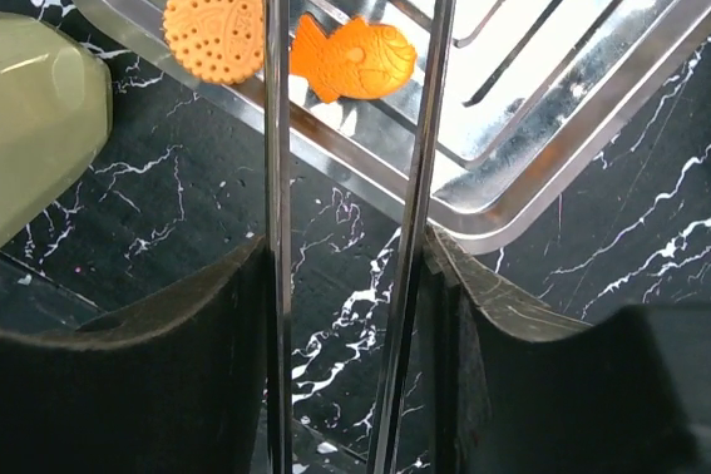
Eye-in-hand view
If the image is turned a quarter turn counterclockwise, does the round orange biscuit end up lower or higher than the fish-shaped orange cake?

lower

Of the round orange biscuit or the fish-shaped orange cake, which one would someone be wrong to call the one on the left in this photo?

the fish-shaped orange cake

